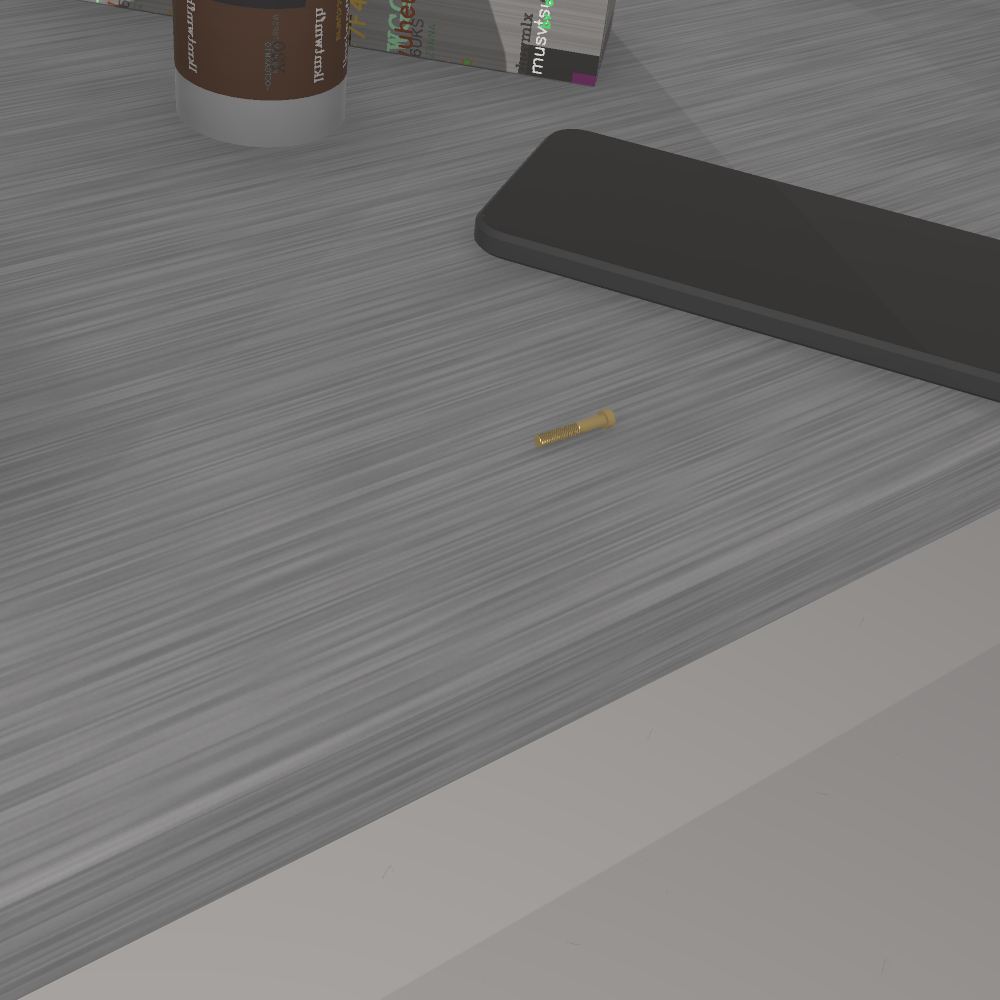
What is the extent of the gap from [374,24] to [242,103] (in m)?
0.09

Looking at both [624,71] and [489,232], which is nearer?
[489,232]

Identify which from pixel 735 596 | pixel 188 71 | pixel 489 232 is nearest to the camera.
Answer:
pixel 735 596

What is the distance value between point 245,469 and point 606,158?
17.7 cm

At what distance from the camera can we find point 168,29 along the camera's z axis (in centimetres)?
50.7

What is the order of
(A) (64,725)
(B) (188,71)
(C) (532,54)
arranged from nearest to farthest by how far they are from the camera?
(A) (64,725) → (B) (188,71) → (C) (532,54)

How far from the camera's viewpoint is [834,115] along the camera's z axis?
0.51 metres

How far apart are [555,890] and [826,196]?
1.00 metres

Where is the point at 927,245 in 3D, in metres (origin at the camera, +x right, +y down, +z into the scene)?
(0.122, -0.073, 0.424)

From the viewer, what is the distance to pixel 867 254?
0.42m

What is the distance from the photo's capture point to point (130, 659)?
0.914 ft

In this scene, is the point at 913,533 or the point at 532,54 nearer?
the point at 913,533

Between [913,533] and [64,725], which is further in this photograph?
[913,533]

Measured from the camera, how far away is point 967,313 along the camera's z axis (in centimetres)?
39.7

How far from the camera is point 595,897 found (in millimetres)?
1332

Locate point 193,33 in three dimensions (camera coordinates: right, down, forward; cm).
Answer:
(-8.9, -13.5, 43.0)

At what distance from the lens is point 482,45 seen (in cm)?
50.3

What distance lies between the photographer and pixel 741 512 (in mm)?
333

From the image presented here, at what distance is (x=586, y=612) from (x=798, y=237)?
0.548 feet

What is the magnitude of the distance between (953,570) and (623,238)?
1.44m

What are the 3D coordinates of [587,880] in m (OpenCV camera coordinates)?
(0.079, 0.345, 1.346)

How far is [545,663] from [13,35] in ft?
1.04

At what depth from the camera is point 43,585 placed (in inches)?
11.47
